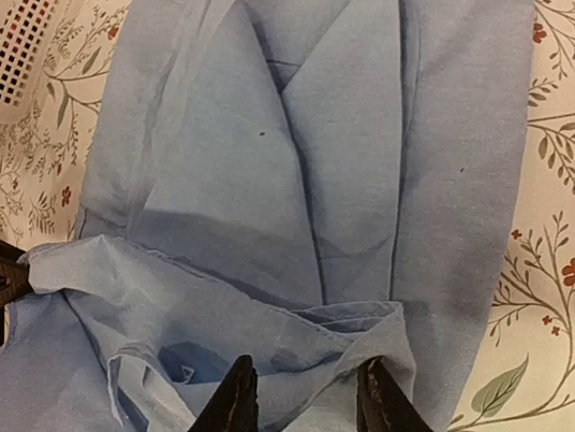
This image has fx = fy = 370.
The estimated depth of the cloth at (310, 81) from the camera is 6.5 inches.
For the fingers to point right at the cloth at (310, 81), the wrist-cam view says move up.
